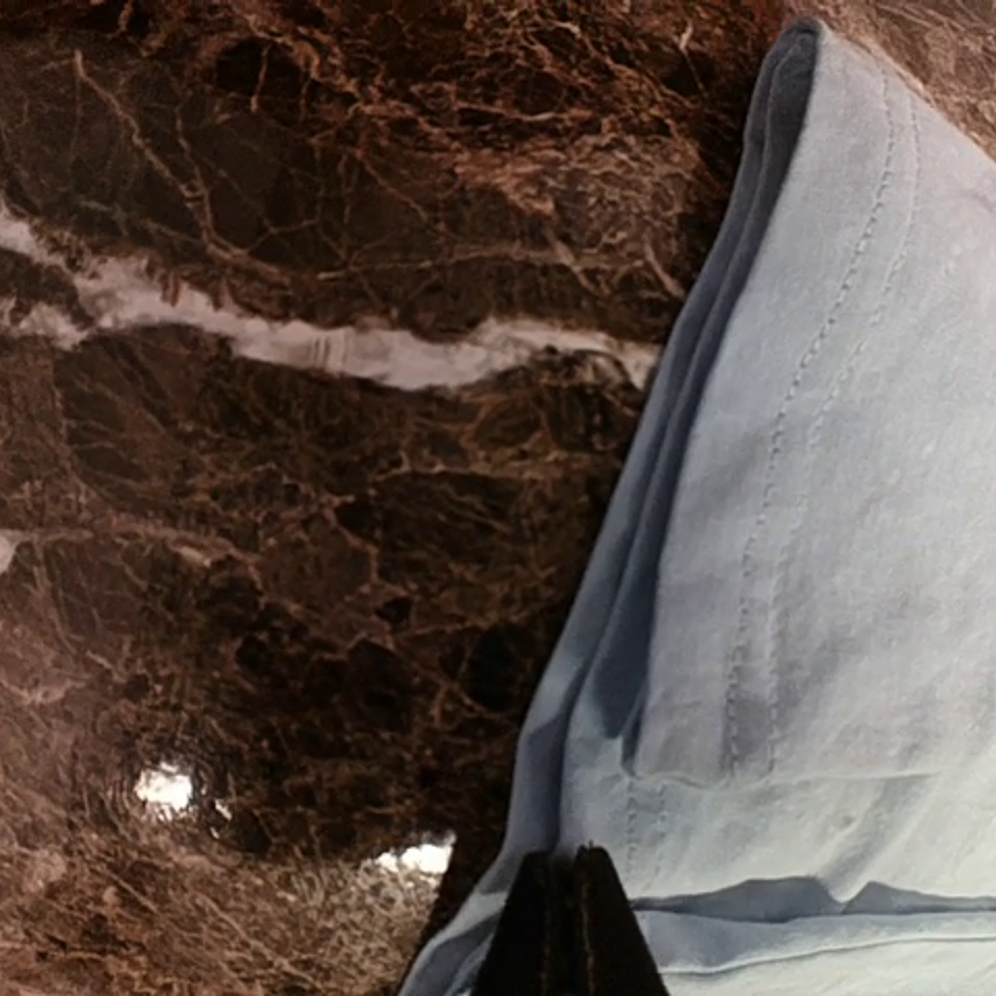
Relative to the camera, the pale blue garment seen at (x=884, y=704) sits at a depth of 10.5 centimetres.
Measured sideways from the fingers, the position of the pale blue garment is 5.2 centimetres to the right.
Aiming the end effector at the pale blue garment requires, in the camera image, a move up.
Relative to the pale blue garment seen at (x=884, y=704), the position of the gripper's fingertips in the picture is lower.
